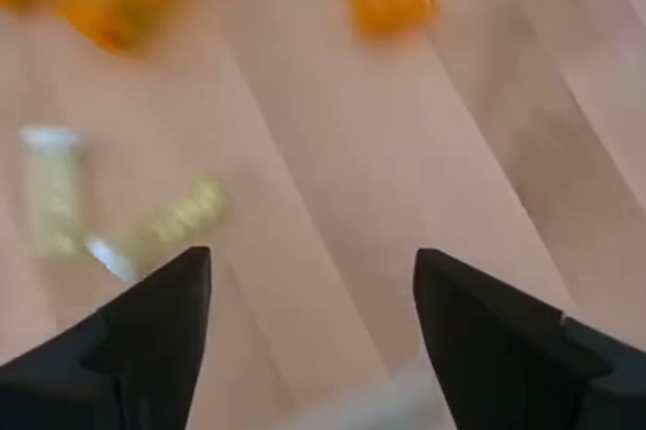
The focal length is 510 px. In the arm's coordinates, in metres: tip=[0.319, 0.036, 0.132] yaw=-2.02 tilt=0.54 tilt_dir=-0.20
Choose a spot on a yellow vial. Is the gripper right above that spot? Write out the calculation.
Yellow vial: at (55, 200)
Where the gripper would land: (332, 274)
Offset right in the image ~ -0.133 m
Offset up in the image ~ 0.035 m
Image right, in the arm's axes = (cos(yaw), sin(yaw)) = (cos(-2.02), sin(-2.02)) = (-0.434, -0.901)
Image up, in the arm's axes = (-sin(yaw), cos(yaw)) = (0.901, -0.434)
Move = offset right * image right + offset up * image up = -0.133 * (-0.434, -0.901) + 0.035 * (0.901, -0.434) = (0.089, 0.105) m
Goal = tip + move = (0.319, 0.036) + (0.089, 0.105) = (0.408, 0.141) m
Distance to move = sqrt(0.089**2 + 0.105**2) = 0.138 m
Lined up (within 0.02 m)? 0.138 >= 0.02, so no
